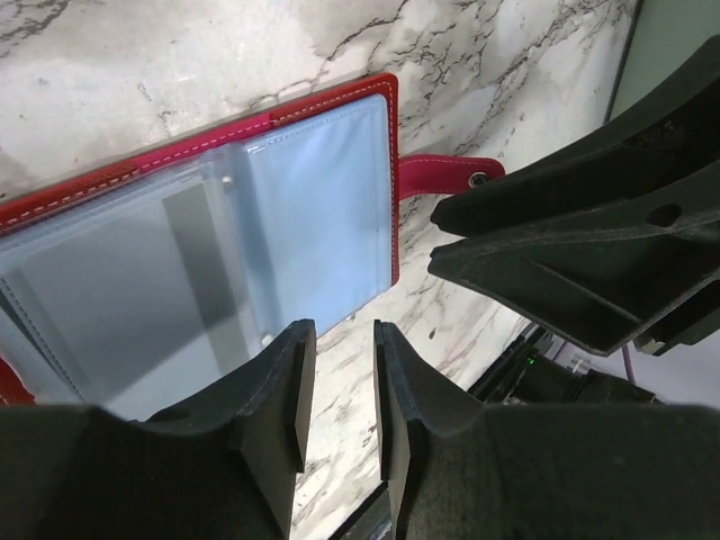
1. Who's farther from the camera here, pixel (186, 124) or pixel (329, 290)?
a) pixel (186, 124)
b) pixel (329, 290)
b)
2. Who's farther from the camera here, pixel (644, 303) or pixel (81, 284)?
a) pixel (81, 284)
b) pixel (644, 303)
b)
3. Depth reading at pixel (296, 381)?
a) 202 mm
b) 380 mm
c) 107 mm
c)
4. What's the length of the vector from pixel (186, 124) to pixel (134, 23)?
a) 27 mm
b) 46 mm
a)
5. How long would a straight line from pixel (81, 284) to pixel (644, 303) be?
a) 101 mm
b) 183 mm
b)
